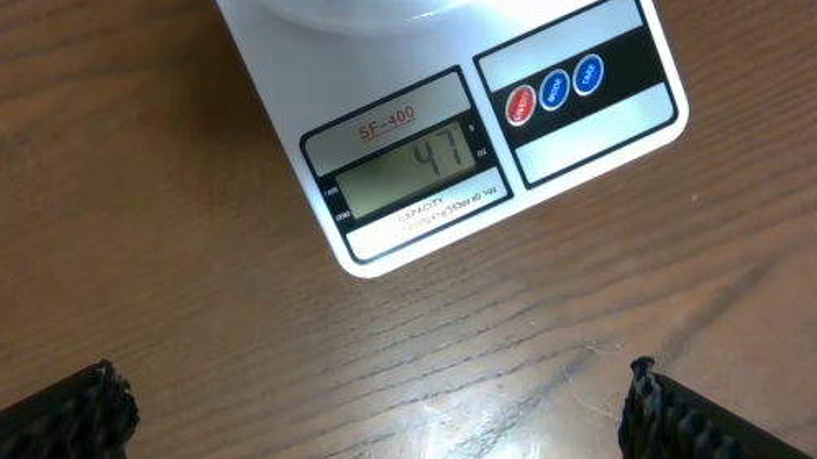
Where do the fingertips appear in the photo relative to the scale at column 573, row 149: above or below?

The fingertips appear below the scale at column 573, row 149 in the photo.

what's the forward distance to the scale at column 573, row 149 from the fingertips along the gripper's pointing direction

It's 0.127 m.

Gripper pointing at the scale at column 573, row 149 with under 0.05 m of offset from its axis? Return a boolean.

false

